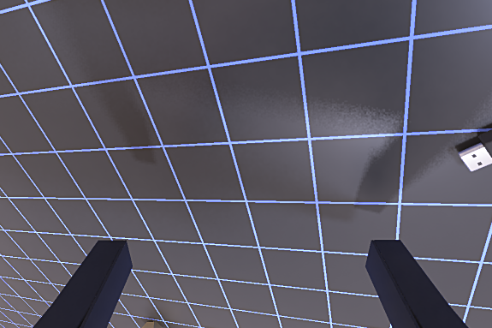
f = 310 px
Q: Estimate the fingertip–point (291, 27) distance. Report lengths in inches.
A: 3.0 inches
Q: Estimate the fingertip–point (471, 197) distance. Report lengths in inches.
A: 3.2 inches
